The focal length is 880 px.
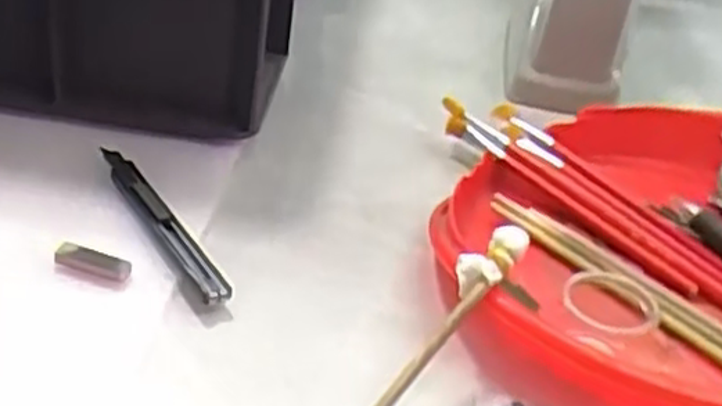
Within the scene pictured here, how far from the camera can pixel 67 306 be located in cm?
39.0

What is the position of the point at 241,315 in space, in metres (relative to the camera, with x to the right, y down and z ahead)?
(-0.055, 0.052, 0.401)

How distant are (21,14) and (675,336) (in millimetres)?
360

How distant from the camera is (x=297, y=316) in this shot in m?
0.405

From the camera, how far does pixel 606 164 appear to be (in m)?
0.571

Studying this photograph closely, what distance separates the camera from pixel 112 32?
1.525 feet

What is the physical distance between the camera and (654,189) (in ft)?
1.870

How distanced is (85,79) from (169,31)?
0.227 feet

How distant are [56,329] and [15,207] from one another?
8.3cm

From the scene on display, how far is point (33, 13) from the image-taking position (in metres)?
0.456

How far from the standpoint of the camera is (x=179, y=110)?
0.512 metres

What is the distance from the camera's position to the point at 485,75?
2.175 ft

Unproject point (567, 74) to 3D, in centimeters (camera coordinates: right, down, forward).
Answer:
(13.1, -8.3, 63.6)

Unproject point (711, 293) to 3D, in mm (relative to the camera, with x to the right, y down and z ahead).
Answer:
(161, 44, 457)

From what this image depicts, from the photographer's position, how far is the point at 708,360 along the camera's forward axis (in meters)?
0.433

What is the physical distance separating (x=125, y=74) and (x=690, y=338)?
1.048 ft
